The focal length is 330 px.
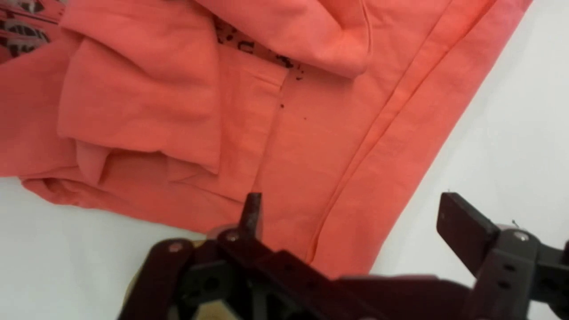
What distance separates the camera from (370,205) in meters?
0.253

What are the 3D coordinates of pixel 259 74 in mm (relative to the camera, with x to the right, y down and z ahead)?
(-18, -60, 226)

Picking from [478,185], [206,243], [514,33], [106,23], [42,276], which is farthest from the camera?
[42,276]

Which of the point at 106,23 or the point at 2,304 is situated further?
the point at 2,304

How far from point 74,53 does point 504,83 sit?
28.8 centimetres

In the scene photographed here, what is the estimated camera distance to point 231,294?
4.56 inches

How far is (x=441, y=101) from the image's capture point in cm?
22.4

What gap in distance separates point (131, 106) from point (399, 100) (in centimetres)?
18.1

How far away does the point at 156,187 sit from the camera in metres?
0.257

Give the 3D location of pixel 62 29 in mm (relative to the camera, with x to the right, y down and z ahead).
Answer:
(-135, -79, 197)

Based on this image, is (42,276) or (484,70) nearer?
(484,70)

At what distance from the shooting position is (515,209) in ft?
0.866

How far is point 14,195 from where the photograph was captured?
269 millimetres

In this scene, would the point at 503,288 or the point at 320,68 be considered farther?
the point at 320,68

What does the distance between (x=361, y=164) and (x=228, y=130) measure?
0.103m

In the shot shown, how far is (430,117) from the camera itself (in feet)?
0.750

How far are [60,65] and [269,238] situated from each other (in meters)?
0.196

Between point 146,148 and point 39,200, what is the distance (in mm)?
129

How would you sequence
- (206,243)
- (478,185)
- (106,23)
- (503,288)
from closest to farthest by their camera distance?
(503,288) → (206,243) → (106,23) → (478,185)

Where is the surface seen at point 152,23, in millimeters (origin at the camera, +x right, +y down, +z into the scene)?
(-82, -85, 200)

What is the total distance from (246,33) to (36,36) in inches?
5.91

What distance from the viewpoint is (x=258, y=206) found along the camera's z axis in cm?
13.9

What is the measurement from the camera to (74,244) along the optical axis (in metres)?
0.283
